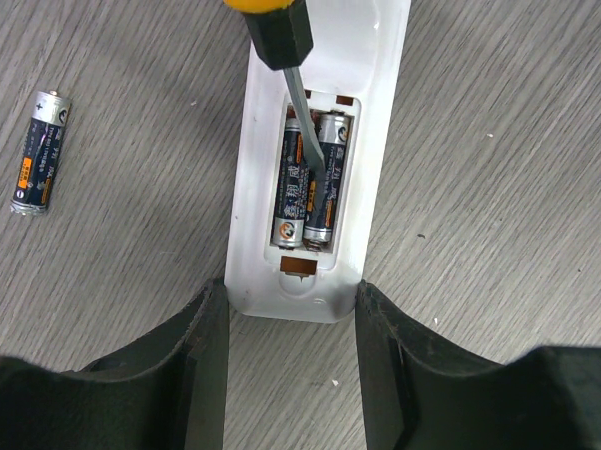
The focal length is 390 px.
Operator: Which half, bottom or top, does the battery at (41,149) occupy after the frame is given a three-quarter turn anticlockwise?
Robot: top
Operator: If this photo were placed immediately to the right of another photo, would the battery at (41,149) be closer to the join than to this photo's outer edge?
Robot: yes
